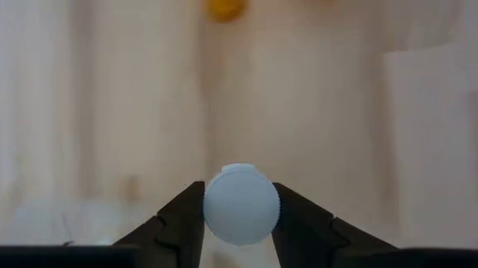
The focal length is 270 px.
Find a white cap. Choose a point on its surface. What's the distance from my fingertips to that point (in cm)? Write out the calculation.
Where the fingertips would meet: pixel (240, 198), depth ≈ 11.0 cm
White cap: pixel (241, 198), depth ≈ 9.3 cm
Forward = object depth - fingertip depth = 9.3 - 11.0 = -1.7 cm
Right of the fingertips ≈ -0.1 cm
Down from the fingertips ≈ -0.3 cm
Straight-line distance = √(forward² + right² + down²) = √((-1.7)² + (-0.1)² + (-0.3)²) = 1.7 cm
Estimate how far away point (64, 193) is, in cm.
27.3
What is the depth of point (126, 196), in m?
0.253
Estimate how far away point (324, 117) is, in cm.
20.5
